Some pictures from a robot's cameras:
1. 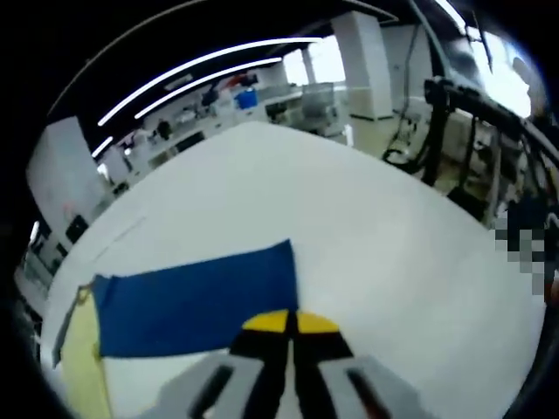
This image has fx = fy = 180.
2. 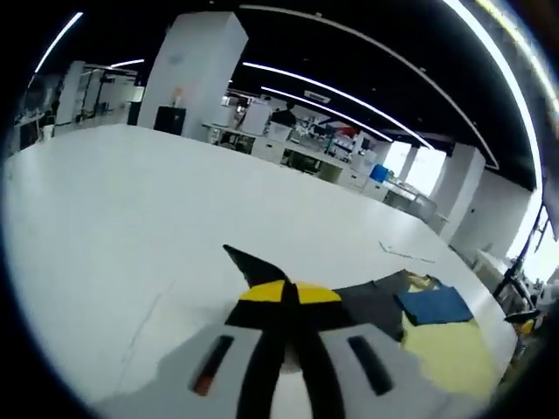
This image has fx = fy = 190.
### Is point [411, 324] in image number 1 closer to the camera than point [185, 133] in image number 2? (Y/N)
Y

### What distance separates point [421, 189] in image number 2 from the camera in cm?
about 449.4 centimetres

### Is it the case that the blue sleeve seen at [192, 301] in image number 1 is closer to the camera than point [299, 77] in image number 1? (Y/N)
Y

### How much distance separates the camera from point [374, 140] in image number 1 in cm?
about 226.8 centimetres

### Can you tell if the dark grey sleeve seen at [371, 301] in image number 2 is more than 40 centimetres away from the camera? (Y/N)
N

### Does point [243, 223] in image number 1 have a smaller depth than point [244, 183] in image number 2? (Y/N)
Y

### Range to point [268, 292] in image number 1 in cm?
about 15.1 centimetres

